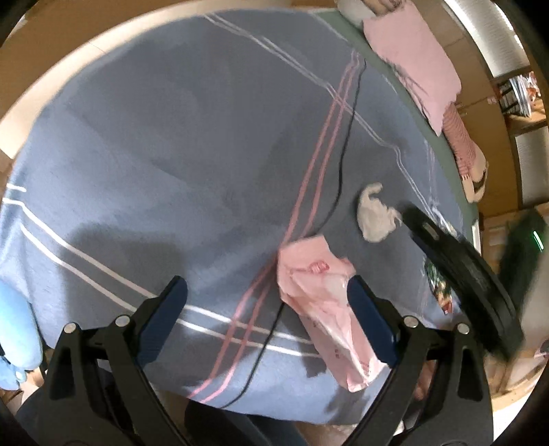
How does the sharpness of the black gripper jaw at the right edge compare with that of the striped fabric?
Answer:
The gripper jaw at the right edge appears blurrier than the striped fabric.
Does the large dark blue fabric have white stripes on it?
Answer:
Yes, white stripes run across the dark blue fabric.
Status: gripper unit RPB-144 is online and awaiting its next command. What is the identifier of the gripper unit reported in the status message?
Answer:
Gripper unit RPB-144
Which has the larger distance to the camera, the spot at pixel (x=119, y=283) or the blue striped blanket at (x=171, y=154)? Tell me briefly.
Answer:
The blue striped blanket at (x=171, y=154) is the farther one.
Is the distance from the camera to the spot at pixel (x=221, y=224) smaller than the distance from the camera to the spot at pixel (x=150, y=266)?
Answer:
no
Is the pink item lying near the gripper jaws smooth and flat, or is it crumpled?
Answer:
The pink item is crumpled.
